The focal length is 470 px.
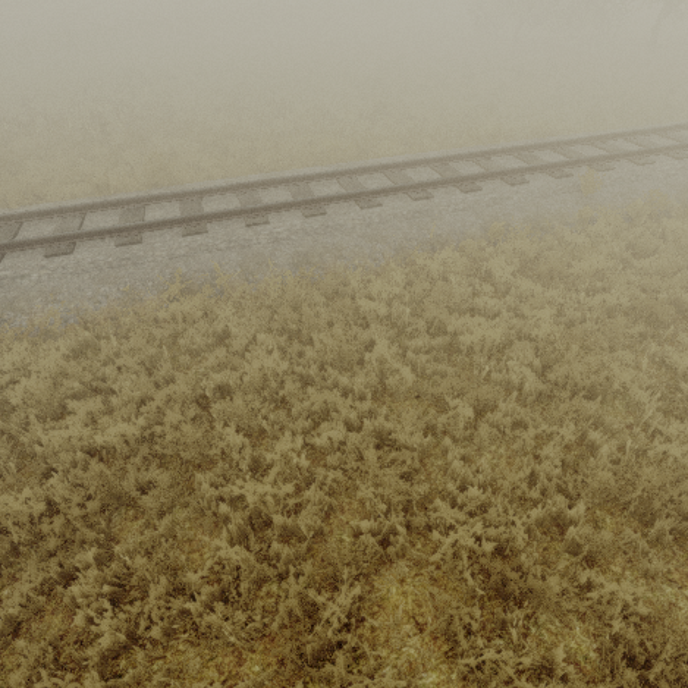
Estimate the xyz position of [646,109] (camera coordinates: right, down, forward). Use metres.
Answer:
(10.76, -8.25, 16.61)

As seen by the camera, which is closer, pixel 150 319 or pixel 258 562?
pixel 258 562

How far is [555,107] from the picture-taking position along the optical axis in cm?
1876

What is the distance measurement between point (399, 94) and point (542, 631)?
2144 centimetres

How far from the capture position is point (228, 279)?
8992 mm

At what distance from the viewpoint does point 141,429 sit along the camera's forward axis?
624cm

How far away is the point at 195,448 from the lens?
582cm

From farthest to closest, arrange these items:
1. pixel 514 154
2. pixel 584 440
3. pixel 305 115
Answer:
1. pixel 305 115
2. pixel 514 154
3. pixel 584 440

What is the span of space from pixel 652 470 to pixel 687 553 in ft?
3.06

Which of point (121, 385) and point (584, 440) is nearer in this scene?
point (584, 440)

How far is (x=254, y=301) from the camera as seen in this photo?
29.0ft

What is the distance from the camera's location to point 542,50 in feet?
94.1

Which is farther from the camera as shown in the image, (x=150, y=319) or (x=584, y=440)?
(x=150, y=319)

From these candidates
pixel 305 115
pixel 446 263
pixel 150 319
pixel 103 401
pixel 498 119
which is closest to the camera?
pixel 103 401

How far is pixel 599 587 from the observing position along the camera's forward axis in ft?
13.1

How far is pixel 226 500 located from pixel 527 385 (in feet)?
13.5

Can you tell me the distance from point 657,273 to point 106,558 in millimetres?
9732

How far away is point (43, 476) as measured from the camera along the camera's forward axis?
596 centimetres

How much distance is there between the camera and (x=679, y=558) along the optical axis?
4.33 metres

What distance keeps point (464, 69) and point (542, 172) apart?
17.2m

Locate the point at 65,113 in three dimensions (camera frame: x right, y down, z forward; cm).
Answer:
(-1133, -931, 2180)
